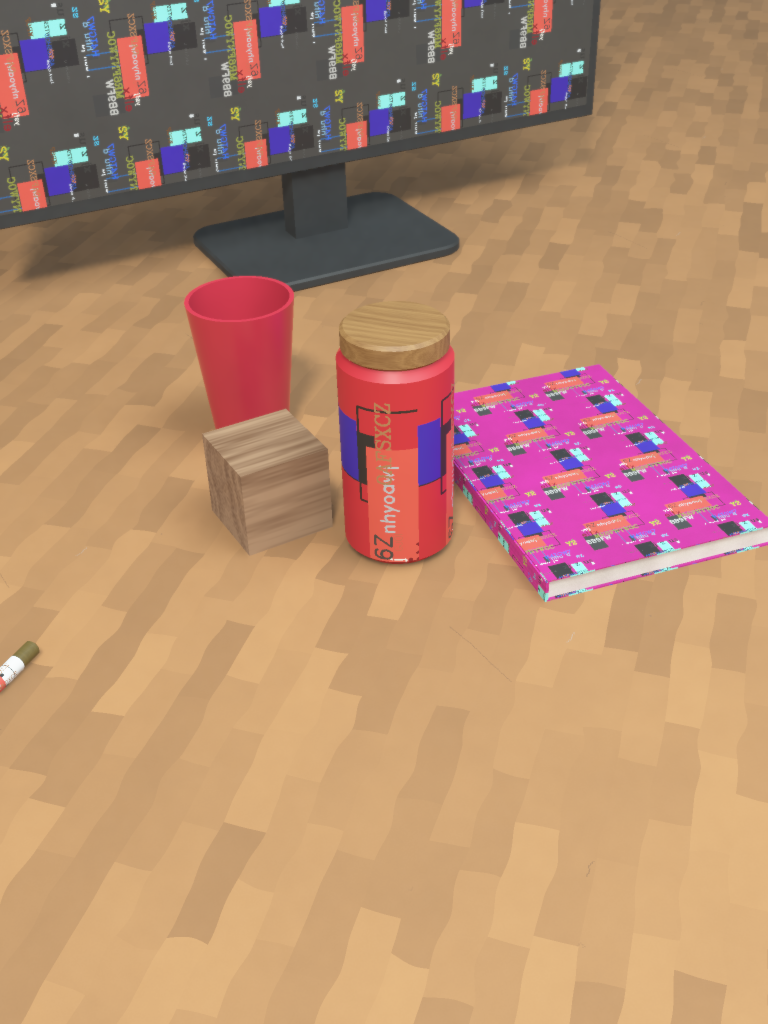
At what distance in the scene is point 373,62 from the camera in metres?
1.054

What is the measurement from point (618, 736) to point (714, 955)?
0.416 ft

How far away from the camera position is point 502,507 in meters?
0.734

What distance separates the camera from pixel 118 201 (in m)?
1.009

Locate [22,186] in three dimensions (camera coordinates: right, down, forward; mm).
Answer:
(-296, -266, 965)

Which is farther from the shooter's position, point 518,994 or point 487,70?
point 487,70

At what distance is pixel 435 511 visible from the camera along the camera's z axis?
2.276 ft

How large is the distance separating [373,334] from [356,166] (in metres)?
0.734

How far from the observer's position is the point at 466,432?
80.9 centimetres

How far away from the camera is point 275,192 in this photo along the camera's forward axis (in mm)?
1253

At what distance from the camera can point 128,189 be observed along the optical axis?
3.305 ft

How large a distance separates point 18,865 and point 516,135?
109.8cm

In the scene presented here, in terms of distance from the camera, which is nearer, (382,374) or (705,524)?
(382,374)

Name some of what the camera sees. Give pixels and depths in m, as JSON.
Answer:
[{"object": "book", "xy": [592, 483], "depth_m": 0.753}, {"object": "cube", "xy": [268, 480], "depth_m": 0.703}]

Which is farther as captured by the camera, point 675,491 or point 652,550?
point 675,491

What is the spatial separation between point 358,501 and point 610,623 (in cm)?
16.1

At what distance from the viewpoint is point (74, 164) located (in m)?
0.976

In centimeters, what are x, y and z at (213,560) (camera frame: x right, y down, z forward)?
(-10.4, 3.0, 72.1)
